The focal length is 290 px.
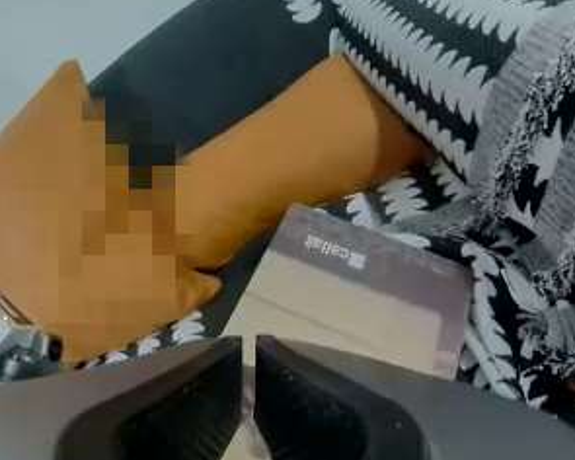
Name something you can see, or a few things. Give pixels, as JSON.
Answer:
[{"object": "book", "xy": [355, 293]}]

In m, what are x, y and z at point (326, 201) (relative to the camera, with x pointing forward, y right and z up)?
(0.352, 0.047, 0.033)

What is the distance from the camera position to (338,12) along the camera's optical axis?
367 millimetres

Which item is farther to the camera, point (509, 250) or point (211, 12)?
point (211, 12)

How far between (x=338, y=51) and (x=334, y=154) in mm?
181

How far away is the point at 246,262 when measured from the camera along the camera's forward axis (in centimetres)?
37.7

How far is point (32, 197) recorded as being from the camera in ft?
0.981

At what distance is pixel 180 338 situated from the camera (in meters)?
0.354

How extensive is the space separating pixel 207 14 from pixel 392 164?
33.1 cm

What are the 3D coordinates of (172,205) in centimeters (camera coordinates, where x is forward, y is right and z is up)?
(36.8, -15.1, 3.0)

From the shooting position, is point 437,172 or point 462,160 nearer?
point 462,160

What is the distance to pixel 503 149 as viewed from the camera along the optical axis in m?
0.186

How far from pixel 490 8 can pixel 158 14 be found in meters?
0.469

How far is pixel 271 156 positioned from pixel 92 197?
9.11 inches

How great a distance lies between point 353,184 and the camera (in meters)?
0.338

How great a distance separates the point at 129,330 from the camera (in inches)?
13.91

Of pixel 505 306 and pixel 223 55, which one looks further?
pixel 223 55

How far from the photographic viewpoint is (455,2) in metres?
0.199
